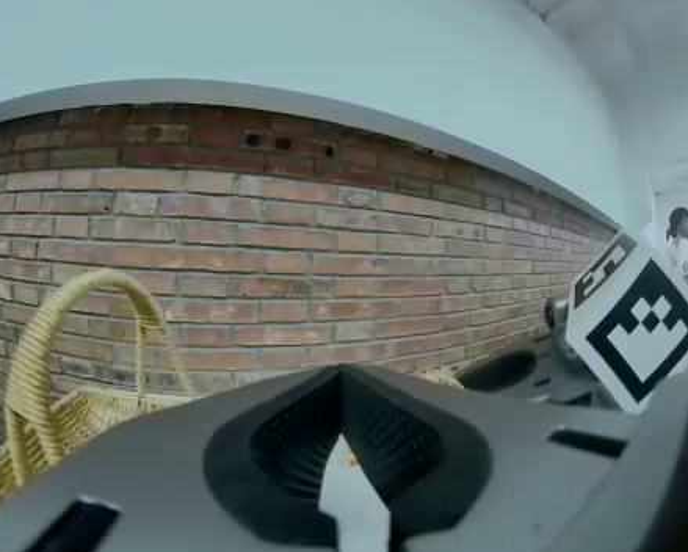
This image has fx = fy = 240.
Please compare pixel (154,363) and pixel (511,336) and say which is nearer to the camera.
A) pixel (154,363)
B) pixel (511,336)
A
Pixel (354,54) is how far from the camera?
A) 20.0cm
B) 163.8cm
C) 81.3cm
D) 40.4cm
D
Please identify which of pixel (375,441) and pixel (151,190) is nearest the camera.
A) pixel (151,190)
B) pixel (375,441)
B
Is it the case that pixel (416,254) is closer to the camera than pixel (320,121)?
A) Yes
B) No
B
How much distance lies between pixel (416,254) and pixel (154,363), point to point?
A) 50.6cm
B) 73.9cm
B
For the log: distance between pixel (151,190) and pixel (511,336)?
A) 41.1cm
B) 73.3cm
C) 130.9cm
D) 233.6cm
C
Next, the distance between pixel (375,441) and pixel (320,121).
A) 38.5cm
B) 22.7cm
C) 65.2cm
C
